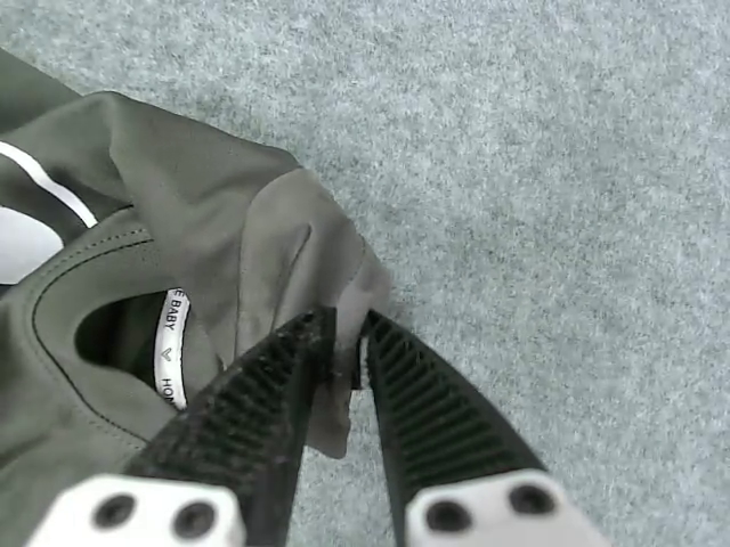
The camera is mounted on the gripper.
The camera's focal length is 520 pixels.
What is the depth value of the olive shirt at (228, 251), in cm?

16.9

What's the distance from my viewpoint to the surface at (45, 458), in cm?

18.8

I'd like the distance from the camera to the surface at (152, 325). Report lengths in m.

0.199

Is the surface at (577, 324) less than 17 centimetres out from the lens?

no

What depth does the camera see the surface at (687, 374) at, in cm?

26.1

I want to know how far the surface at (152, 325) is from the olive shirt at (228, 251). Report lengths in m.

0.055

